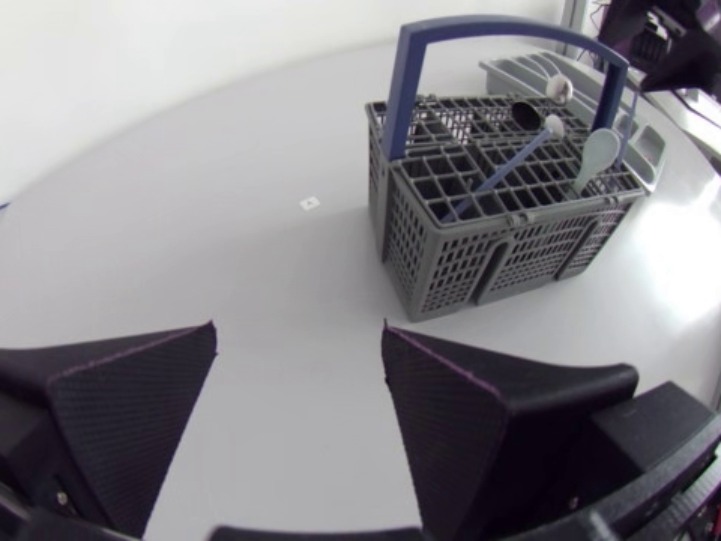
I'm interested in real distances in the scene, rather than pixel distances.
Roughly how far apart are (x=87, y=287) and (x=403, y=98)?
1.194 feet

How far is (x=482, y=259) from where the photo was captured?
0.226 m

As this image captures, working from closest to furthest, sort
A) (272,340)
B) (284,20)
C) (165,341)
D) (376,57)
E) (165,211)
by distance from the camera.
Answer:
1. (165,341)
2. (272,340)
3. (165,211)
4. (284,20)
5. (376,57)

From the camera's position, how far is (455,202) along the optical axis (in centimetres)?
20.9

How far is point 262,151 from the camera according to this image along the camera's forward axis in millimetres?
415

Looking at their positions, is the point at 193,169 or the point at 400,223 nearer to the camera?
the point at 400,223

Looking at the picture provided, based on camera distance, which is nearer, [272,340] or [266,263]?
[272,340]

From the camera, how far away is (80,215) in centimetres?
35.0

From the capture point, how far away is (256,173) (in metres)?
0.387

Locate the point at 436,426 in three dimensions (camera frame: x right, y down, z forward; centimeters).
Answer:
(1.7, 3.4, 6.9)

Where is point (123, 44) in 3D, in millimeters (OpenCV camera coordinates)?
(-378, -370, 364)

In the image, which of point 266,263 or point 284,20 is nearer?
point 266,263

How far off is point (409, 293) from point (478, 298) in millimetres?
66

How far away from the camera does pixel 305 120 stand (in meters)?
0.455

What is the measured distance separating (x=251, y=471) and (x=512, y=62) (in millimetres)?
702

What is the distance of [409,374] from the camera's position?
0.289 ft

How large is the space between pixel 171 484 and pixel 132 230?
0.287 metres

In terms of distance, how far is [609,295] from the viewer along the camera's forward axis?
295 millimetres

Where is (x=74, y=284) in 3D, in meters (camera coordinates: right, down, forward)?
(-0.324, 0.024, 0.289)

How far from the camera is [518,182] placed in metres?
0.217

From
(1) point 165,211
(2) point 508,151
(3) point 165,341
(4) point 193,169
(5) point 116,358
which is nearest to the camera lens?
(5) point 116,358

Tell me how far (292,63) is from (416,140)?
510 mm

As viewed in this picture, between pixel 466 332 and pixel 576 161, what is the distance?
0.563 feet
